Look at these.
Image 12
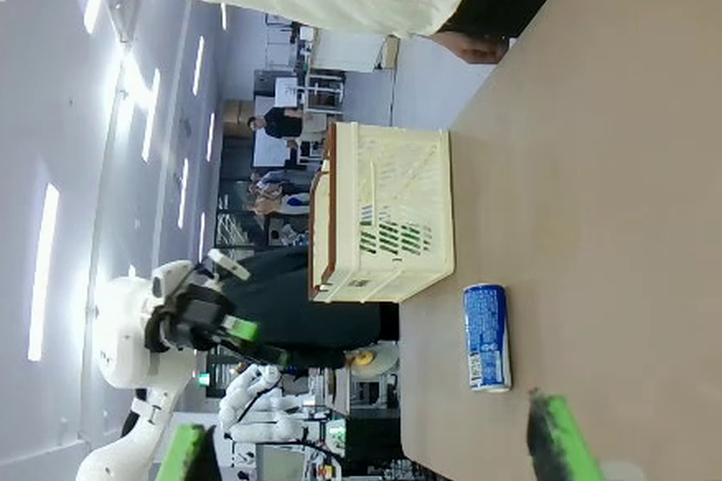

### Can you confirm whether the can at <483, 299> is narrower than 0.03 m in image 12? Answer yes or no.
No.

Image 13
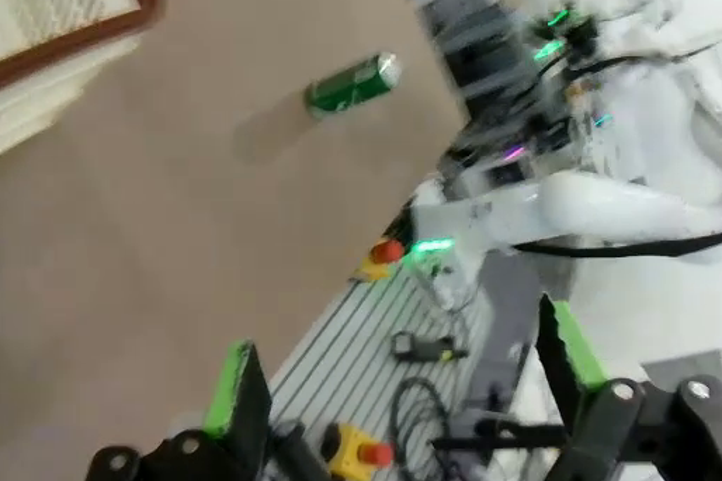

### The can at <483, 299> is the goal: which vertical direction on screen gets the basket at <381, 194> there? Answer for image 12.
Down.

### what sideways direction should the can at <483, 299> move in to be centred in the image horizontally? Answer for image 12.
Left.

